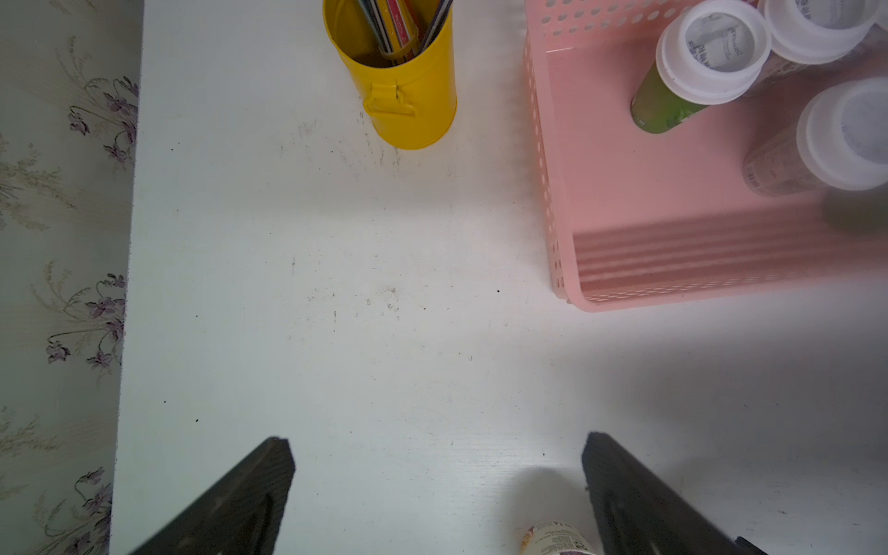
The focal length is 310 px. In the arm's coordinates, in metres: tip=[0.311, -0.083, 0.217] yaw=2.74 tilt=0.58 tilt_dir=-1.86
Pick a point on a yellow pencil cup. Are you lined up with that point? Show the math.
Yellow pencil cup: at (408, 93)
Where the gripper would land: (455, 352)
Offset right in the image ~ -0.031 m
Offset up in the image ~ 0.188 m
Image right, in the arm's axes = (cos(yaw), sin(yaw)) = (cos(2.74), sin(2.74)) = (-0.920, 0.391)
Image up, in the arm's axes = (-sin(yaw), cos(yaw)) = (-0.391, -0.920)
Move = offset right * image right + offset up * image up = -0.031 * (-0.920, 0.391) + 0.188 * (-0.391, -0.920) = (-0.045, -0.185) m
Goal = tip + move = (0.311, -0.083) + (-0.045, -0.185) = (0.266, -0.268) m
Distance to move = sqrt((-0.045)**2 + (-0.185)**2) = 0.190 m
Lined up (within 0.02 m)? 0.190 >= 0.02, so no
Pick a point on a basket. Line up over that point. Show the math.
Basket: at (661, 230)
Where the gripper would land: (455, 352)
Offset right in the image ~ 0.195 m
Offset up in the image ~ 0.108 m
Image right, in the arm's axes = (cos(yaw), sin(yaw)) = (cos(2.74), sin(2.74)) = (-0.920, 0.391)
Image up, in the arm's axes = (-sin(yaw), cos(yaw)) = (-0.391, -0.920)
Move = offset right * image right + offset up * image up = 0.195 * (-0.920, 0.391) + 0.108 * (-0.391, -0.920) = (-0.222, -0.023) m
Goal = tip + move = (0.311, -0.083) + (-0.222, -0.023) = (0.089, -0.106) m
Distance to move = sqrt((-0.222)**2 + (-0.023)**2) = 0.223 m
Lined up already (within 0.02 m)? 0.223 >= 0.02, so no
